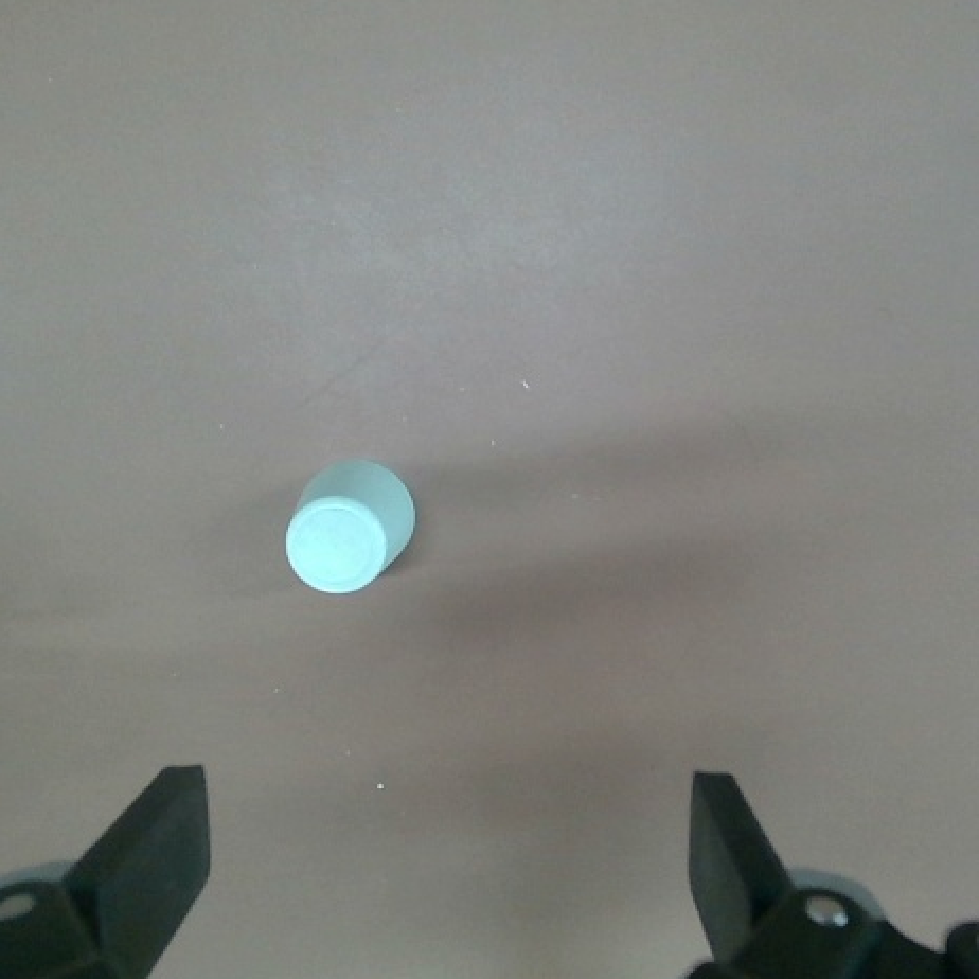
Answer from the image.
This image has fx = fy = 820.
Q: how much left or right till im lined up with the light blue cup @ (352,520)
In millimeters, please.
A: left 74 mm
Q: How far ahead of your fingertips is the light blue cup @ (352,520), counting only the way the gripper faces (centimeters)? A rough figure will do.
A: 30 cm
